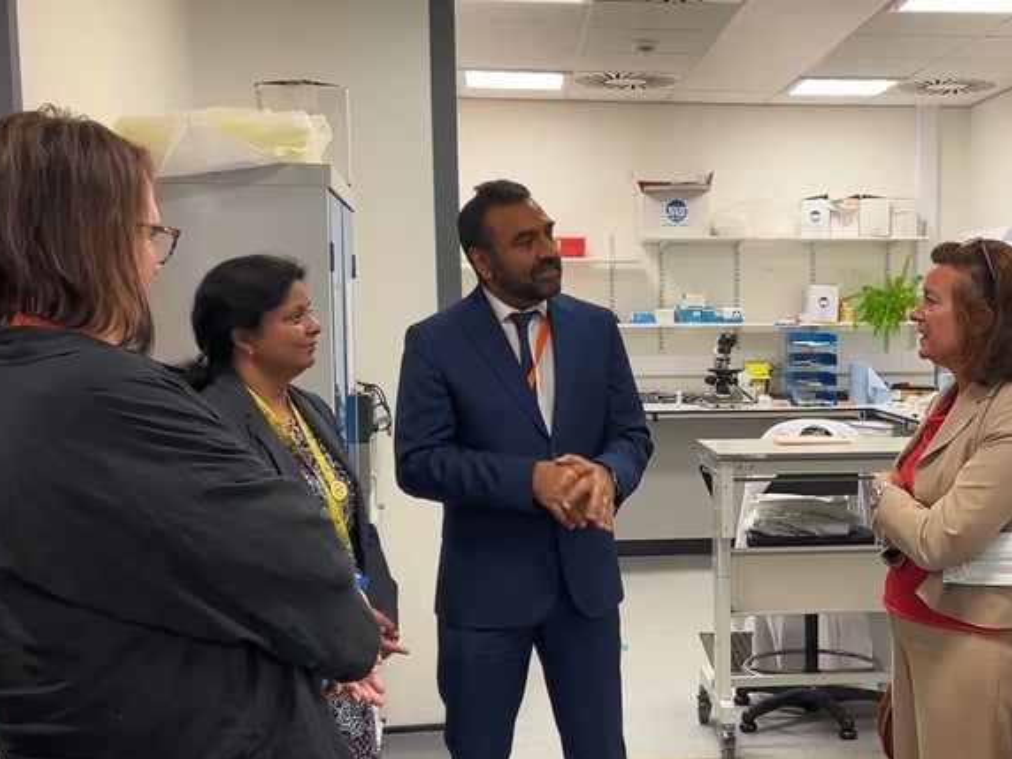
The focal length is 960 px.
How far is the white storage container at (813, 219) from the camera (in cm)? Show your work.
Edges: (815, 196), (815, 238)
True span ≈ 24.7 cm
Span in the image = 238 - 196 = 42 px
Depth = focal length * true span / span in the image = 960 * 24.7 / 42 = 564.6 cm
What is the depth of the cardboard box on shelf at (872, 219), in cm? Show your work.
Edges: (874, 196), (874, 237)
True span ≈ 24.4 cm
Span in the image = 237 - 196 = 41 px
Depth = focal length * true span / span in the image = 960 * 24.4 / 41 = 571.3 cm
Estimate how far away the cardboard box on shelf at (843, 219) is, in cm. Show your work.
Edges: (845, 197), (845, 238)
True span ≈ 24.3 cm
Span in the image = 238 - 197 = 41 px
Depth = focal length * true span / span in the image = 960 * 24.3 / 41 = 569.0 cm
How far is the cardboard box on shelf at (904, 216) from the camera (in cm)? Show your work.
Edges: (904, 198), (904, 239)
True span ≈ 24.3 cm
Span in the image = 239 - 198 = 41 px
Depth = focal length * true span / span in the image = 960 * 24.3 / 41 = 569.0 cm
